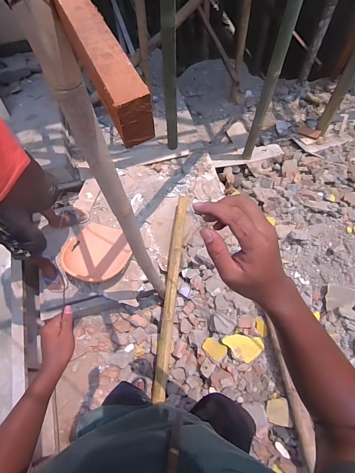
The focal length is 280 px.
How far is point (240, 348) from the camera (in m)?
1.324
